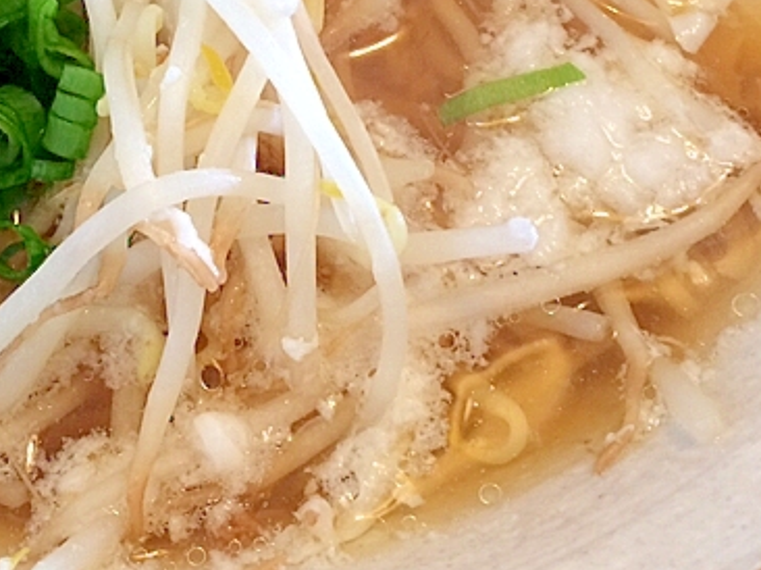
Question: So how far away from us is the point at (227,516) in this picture in centimeters?
Answer: 22.6

Question: Please tell me the depth of the chopped green onion at (508,92) as seen from the camera. Answer in centimeters.
Answer: 24.9

Question: Give an estimate of the distance between the chopped green onion at (508,92) and the point at (678,171). Answer in centimeters.
Answer: 2.4

Question: The point at (687,402) is how far from the camera in centimeters?
Answer: 22.5

Question: Checking: how far is the point at (678,171) from my camera right now in centimeters?
Answer: 24.7

